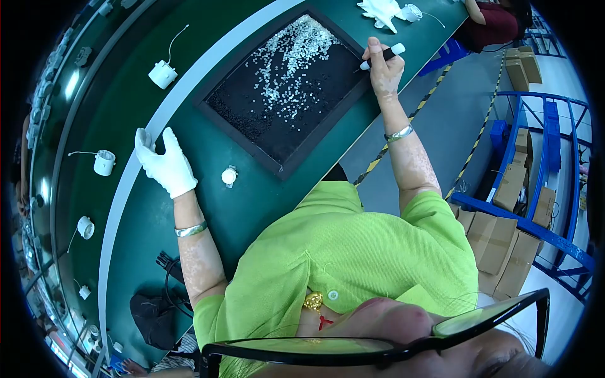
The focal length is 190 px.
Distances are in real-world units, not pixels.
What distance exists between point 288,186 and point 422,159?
26.0 centimetres

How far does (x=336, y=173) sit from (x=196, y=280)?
42.6 cm

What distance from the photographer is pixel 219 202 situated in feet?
1.09

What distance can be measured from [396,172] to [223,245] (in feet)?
1.22

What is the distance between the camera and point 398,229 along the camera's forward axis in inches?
8.73

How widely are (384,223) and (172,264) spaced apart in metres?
0.42

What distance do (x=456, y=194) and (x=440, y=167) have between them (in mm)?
450

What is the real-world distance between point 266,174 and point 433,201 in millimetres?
290

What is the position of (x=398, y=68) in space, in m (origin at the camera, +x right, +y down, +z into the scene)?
(0.153, -0.218, 0.239)

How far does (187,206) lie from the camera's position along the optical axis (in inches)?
10.69

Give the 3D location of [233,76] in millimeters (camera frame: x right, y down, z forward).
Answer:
(-126, -212, 265)

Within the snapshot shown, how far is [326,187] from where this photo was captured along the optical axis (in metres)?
0.47

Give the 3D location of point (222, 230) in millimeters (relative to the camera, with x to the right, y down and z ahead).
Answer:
(-163, 59, 348)

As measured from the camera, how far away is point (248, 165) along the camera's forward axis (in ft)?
1.06

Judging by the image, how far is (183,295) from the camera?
357 millimetres

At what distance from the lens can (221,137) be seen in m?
0.29

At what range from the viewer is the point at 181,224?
10.83 inches

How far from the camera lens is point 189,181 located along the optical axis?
265 millimetres
